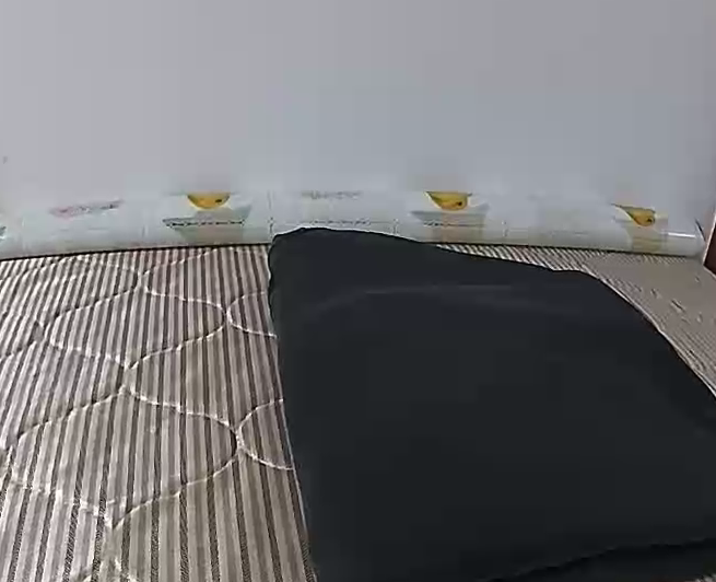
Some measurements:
- Along the viewing direction, how far away is the spot at 144,276 in centimetres?
- Relative to the camera, the spot at 144,276 sits at a depth of 57.4 centimeters.
- depth check: the spot at 320,253 vs the spot at 664,566, which is farther
- Between the spot at 320,253 and the spot at 664,566, the one lying at greater depth is the spot at 320,253.
- Can you tell how far the spot at 668,259 is from the camera in centimetres?
- The spot at 668,259 is at a depth of 75.5 centimeters.
- Compute the depth of the spot at 103,58 in camera coordinates. Measure in centimetres.
- As far as I can tell, the spot at 103,58 is 58.7 centimeters from the camera.
- What's the as-the-crow-flies distance from the spot at 320,253 to the spot at 103,58 in centimetres?
- The estimated distance from the spot at 103,58 to the spot at 320,253 is 28.5 centimeters.
- Is the spot at 253,515 further away from the camera than the spot at 363,165?
- no
